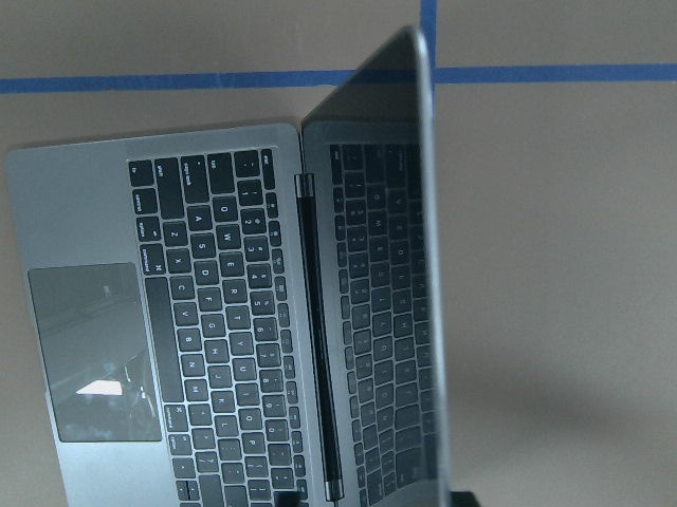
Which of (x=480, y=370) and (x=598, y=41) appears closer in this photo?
(x=598, y=41)

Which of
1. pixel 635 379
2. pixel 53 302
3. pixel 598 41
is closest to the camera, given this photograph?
pixel 598 41

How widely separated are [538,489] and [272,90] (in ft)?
1.103

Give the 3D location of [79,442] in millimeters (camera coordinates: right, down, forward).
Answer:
(-200, 144, 378)

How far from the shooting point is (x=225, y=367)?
0.353 meters

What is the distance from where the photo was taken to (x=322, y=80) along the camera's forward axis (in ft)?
1.059

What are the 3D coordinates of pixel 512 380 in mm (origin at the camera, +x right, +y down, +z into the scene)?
(120, 87, 340)

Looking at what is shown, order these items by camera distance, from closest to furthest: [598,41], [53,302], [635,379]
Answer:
[598,41], [635,379], [53,302]

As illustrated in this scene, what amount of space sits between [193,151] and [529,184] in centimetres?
22.4

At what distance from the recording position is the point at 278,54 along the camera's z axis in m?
0.323

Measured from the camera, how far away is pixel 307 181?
1.071 feet

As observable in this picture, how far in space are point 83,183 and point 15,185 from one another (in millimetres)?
53

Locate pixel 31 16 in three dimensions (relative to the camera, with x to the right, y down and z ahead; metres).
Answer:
(-0.213, -0.166, 0.338)

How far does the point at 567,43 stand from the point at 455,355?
21.3 cm

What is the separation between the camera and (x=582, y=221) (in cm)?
31.8

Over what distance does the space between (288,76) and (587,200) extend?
21.1 cm

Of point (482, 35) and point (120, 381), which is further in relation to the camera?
point (120, 381)

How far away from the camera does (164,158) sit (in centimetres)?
33.4

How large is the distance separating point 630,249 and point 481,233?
0.095 metres

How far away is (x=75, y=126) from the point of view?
1.138ft

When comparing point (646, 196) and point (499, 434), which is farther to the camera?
point (499, 434)

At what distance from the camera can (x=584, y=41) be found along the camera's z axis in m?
0.301

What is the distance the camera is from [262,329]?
34.6 cm
